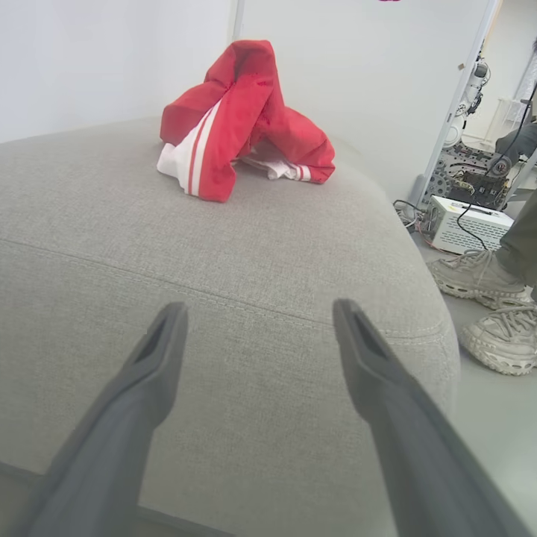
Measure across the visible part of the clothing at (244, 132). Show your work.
Real size: about 12.5 cm
Edge pixels: (173, 176), (286, 107)
Size in pixels = sqrt((286 - 173)^2 + (176 - 107)^2) = 132 px
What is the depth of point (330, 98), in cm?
146.3
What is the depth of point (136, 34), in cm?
84.9
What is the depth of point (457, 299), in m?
1.032
